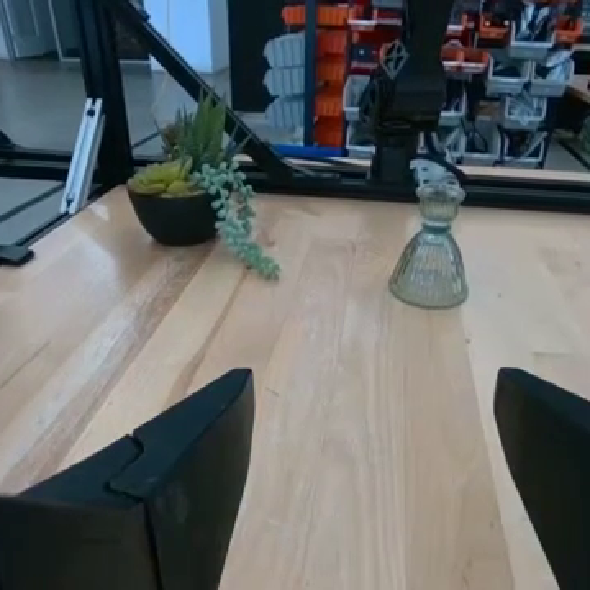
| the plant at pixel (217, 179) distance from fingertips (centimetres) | 44.6 |
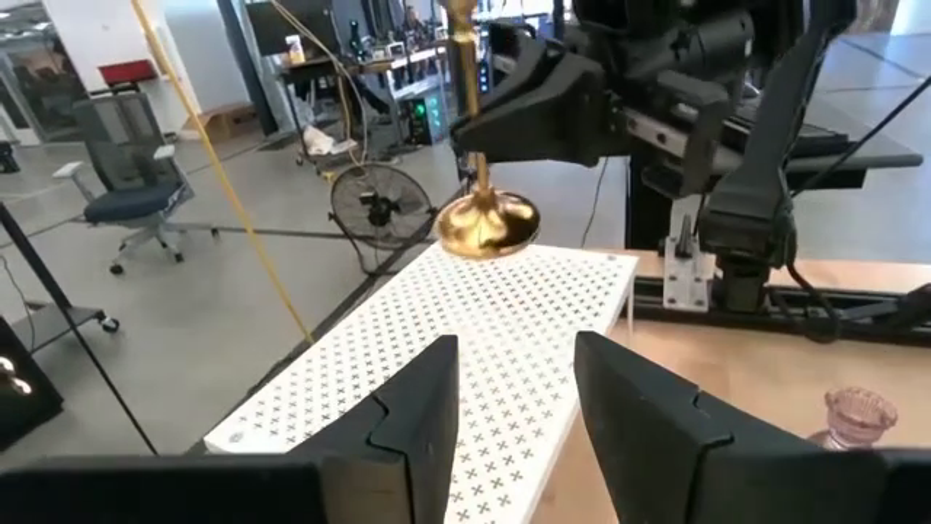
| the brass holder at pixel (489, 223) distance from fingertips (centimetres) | 17.2 |
